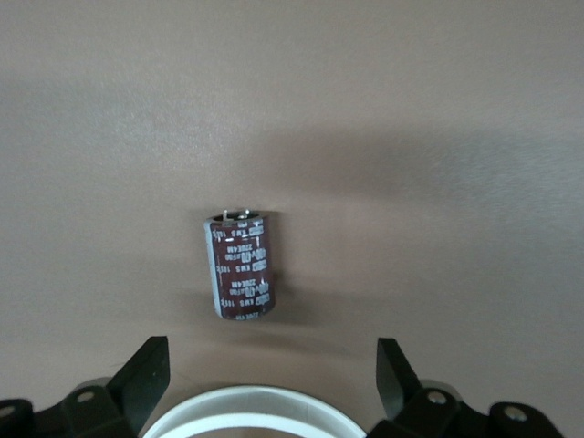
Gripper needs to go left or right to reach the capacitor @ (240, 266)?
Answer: Left
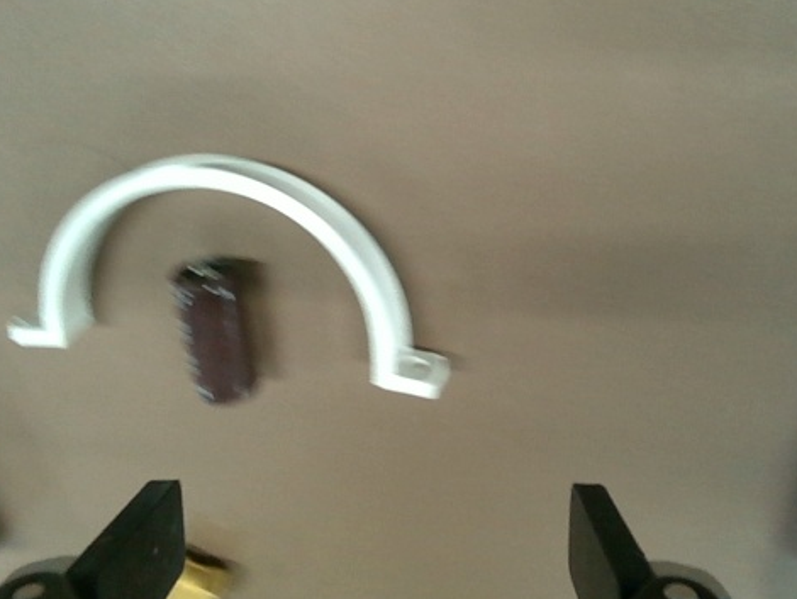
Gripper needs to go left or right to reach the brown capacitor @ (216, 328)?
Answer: Left
